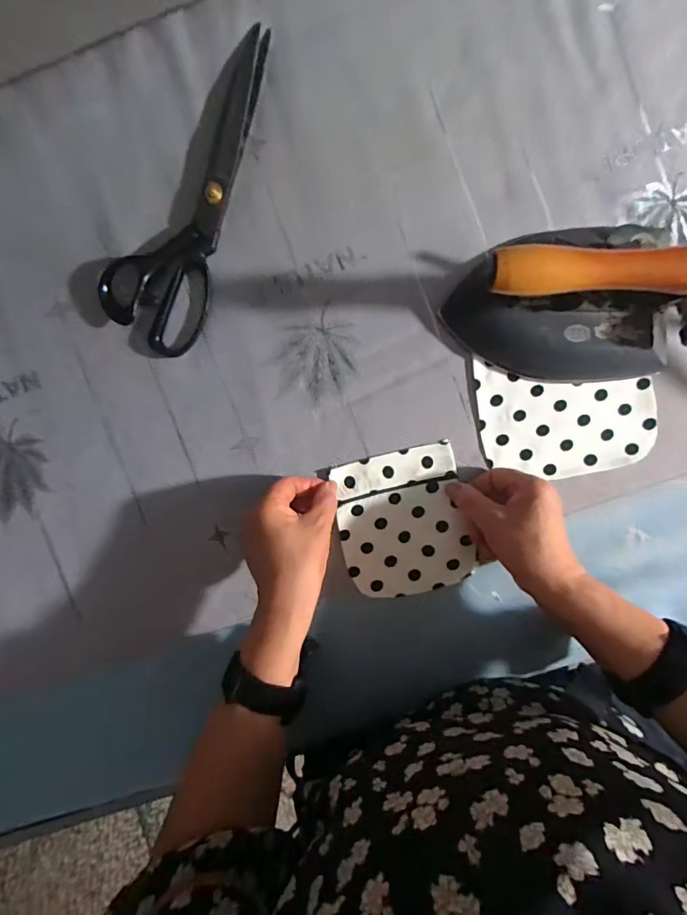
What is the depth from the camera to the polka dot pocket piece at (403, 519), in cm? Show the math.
Opposite edges: (384, 454), (417, 595)
Physical span parallel to the image plane ≈ 13.9 cm
Span in the image = √((417 - 384)² + (595 - 454)²) = 145 px
Focal length ≈ 440 px
Distance from the camera = focal length × physical span / span in the image = 440 × 13.9 / 145 = 42.2 cm
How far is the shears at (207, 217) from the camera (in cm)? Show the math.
Opposite edges: (270, 35), (104, 314)
Physical span parallel to the image plane ≈ 30.1 cm
Span in the image = √((270 - 104)² + (314 - 35)²) = 325 px
Distance from the camera = focal length × physical span / span in the image = 440 × 30.1 / 325 = 40.8 cm
